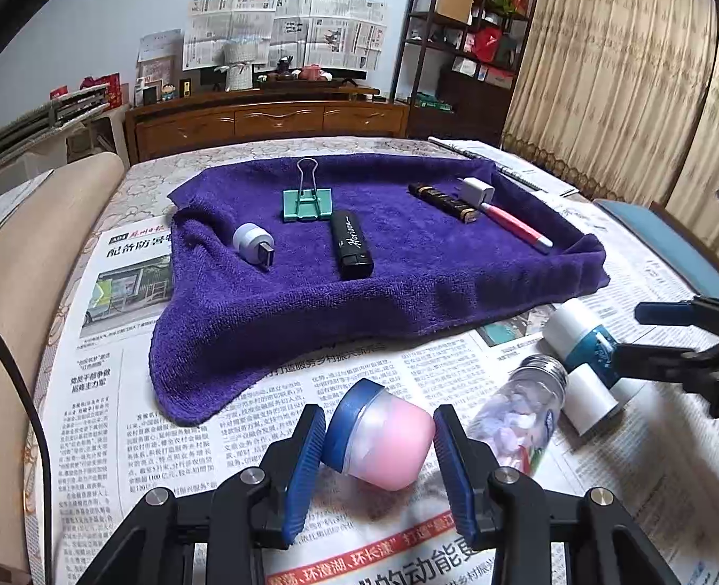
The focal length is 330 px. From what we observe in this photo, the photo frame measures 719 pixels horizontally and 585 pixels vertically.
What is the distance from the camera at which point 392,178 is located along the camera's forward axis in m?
0.348

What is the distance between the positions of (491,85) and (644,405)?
2891mm

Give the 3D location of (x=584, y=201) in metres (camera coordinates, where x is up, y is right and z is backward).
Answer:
(0.192, 0.430, -0.513)

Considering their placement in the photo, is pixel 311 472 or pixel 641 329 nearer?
pixel 311 472

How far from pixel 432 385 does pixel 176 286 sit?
0.143m

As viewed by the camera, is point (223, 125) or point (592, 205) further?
point (223, 125)

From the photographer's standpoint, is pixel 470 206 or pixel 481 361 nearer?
pixel 481 361

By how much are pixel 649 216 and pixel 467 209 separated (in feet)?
4.036

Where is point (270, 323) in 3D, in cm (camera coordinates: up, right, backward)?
(-1.3, -4.0, -14.3)

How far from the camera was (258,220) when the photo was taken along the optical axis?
26.3 centimetres

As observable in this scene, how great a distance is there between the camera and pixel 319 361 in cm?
16.5

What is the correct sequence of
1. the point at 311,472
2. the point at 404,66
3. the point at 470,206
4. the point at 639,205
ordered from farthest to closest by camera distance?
the point at 404,66, the point at 639,205, the point at 470,206, the point at 311,472

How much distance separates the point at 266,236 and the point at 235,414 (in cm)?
11.7

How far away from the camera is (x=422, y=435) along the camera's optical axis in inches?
3.96

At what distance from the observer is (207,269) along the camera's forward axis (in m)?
0.161

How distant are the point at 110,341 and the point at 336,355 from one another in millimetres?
141

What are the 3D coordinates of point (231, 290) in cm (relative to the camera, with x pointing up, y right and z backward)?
(0.2, -6.5, -15.9)

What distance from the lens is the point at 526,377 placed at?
13.6 centimetres

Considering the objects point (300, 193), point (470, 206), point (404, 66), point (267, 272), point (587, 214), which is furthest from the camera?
point (404, 66)

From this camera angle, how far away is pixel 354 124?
78.99 inches

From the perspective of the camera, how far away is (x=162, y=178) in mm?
355

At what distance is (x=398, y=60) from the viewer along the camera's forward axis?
210.5 centimetres

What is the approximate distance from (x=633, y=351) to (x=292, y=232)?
0.242 m
